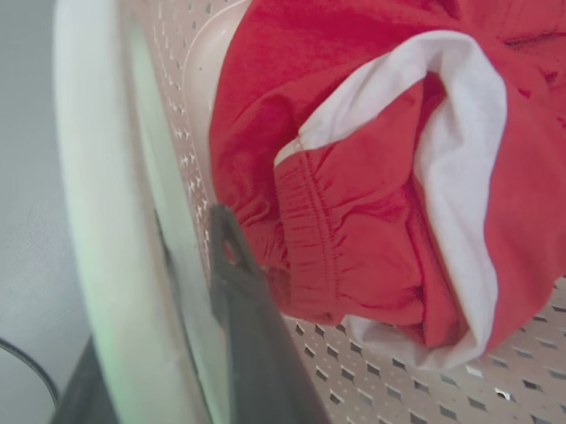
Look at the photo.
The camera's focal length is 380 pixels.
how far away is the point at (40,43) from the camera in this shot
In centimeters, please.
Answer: 34.2 cm
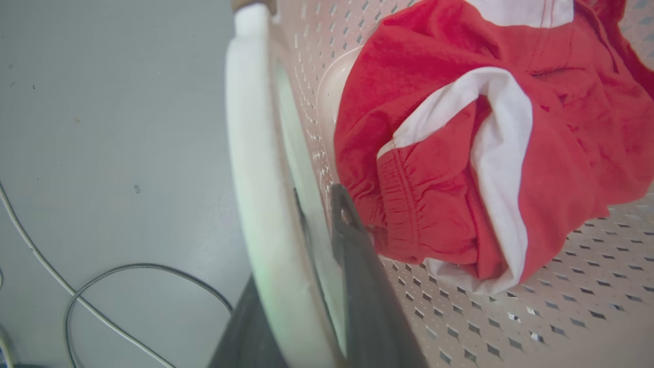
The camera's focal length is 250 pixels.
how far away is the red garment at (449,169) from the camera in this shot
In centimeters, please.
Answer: 17.1 cm
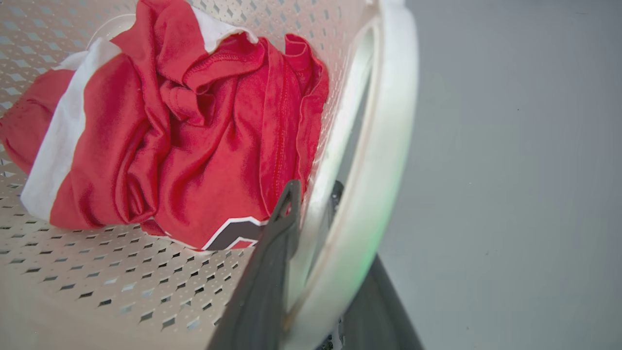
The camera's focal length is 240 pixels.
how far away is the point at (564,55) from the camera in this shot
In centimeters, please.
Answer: 40.3 cm
